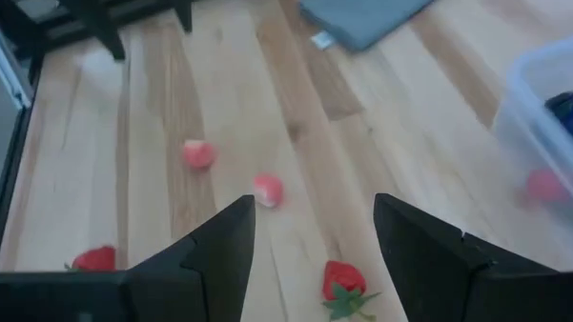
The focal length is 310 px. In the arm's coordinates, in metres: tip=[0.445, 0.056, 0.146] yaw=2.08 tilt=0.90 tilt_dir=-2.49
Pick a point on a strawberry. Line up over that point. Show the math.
Strawberry: at (343, 283)
Going straight down, the gripper lands at: (334, 271)
Offset right in the picture: about 0.006 m
Offset up in the picture: about -0.009 m
Picture right, in the arm's axes = (cos(yaw), sin(yaw)) = (cos(2.08), sin(2.08)) = (-0.487, 0.873)
Picture up, in the arm's axes = (-sin(yaw), cos(yaw)) = (-0.873, -0.487)
Move = offset right * picture right + offset up * picture up = 0.006 * (-0.487, 0.873) + (-0.009) * (-0.873, -0.487) = (0.005, 0.010) m
Goal = tip + move = (0.445, 0.056) + (0.005, 0.010) = (0.450, 0.066) m
Distance to move = sqrt(0.005^2 + 0.010^2) = 0.011 m
Already lined up (within 0.02 m)? 0.011 < 0.02, so yes
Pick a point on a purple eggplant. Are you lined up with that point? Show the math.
Purple eggplant: at (569, 108)
Going straight down, the gripper lands at: (334, 271)
Offset right in the picture: about 0.187 m
Offset up in the picture: about 0.109 m
Picture right, in the arm's axes = (cos(yaw), sin(yaw)) = (cos(2.08), sin(2.08)) = (-0.487, 0.873)
Picture up, in the arm's axes = (-sin(yaw), cos(yaw)) = (-0.873, -0.487)
Move = offset right * picture right + offset up * picture up = 0.187 * (-0.487, 0.873) + 0.109 * (-0.873, -0.487) = (-0.186, 0.110) m
Goal = tip + move = (0.445, 0.056) + (-0.186, 0.110) = (0.259, 0.166) m
Distance to move = sqrt((-0.186)^2 + 0.110^2) = 0.216 m
Lined up (within 0.02 m)? 0.216 >= 0.02, so no
